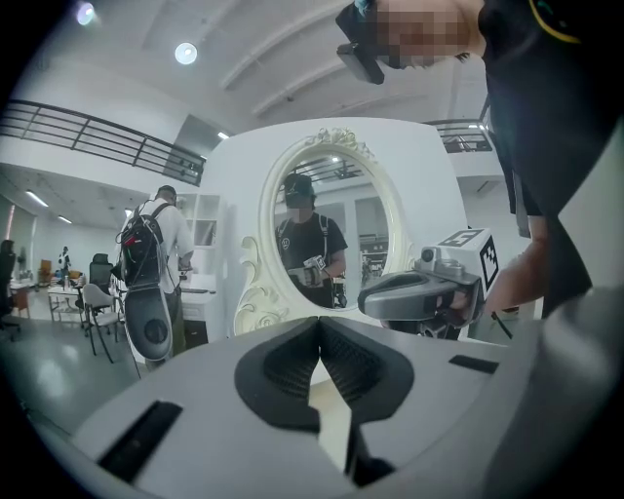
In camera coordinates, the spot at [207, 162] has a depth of 286 centimeters.
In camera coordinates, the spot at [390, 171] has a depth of 82 centimeters.
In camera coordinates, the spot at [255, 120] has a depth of 362 centimeters.
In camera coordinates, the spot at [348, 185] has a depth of 55 centimeters.
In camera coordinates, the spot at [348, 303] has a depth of 48 centimeters.
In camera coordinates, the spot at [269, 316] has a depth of 35 centimeters.
